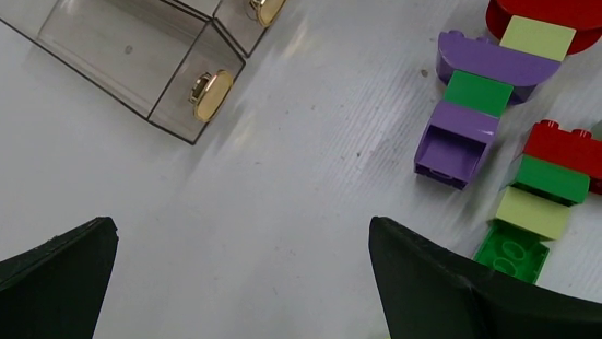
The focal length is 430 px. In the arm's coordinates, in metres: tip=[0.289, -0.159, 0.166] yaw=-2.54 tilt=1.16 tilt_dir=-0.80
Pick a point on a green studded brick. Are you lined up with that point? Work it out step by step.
Green studded brick: at (482, 94)
Going straight down, the gripper lands at: (328, 253)
Error right in the image ≈ 0.098 m
Error up in the image ≈ 0.079 m
Image right, in the arm's axes = (cos(yaw), sin(yaw)) = (cos(-2.54), sin(-2.54)) = (-0.824, -0.566)
Image up, in the arm's axes = (-sin(yaw), cos(yaw)) = (0.566, -0.824)
Move = error right × image right + error up × image up = 0.098 × (-0.824, -0.566) + 0.079 × (0.566, -0.824) = (-0.036, -0.121) m
Target = tip + move = (0.289, -0.159) + (-0.036, -0.121) = (0.253, -0.280) m
Distance to move = √((-0.036)² + (-0.121)²) = 0.126 m
Lined up (within 0.02 m)? 0.126 ≥ 0.02, so no
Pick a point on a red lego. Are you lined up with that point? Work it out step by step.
Red lego: at (574, 151)
Going straight down, the gripper lands at: (328, 253)
Error right in the image ≈ 0.140 m
Error up in the image ≈ 0.047 m
Image right, in the arm's axes = (cos(yaw), sin(yaw)) = (cos(-2.54), sin(-2.54)) = (-0.824, -0.566)
Image up, in the arm's axes = (-sin(yaw), cos(yaw)) = (0.566, -0.824)
Move = error right × image right + error up × image up = 0.140 × (-0.824, -0.566) + 0.047 × (0.566, -0.824) = (-0.089, -0.118) m
Target = tip + move = (0.289, -0.159) + (-0.089, -0.118) = (0.200, -0.277) m
Distance to move = √((-0.089)² + (-0.118)²) = 0.148 m
Lined up (within 0.02 m)? 0.148 ≥ 0.02, so no
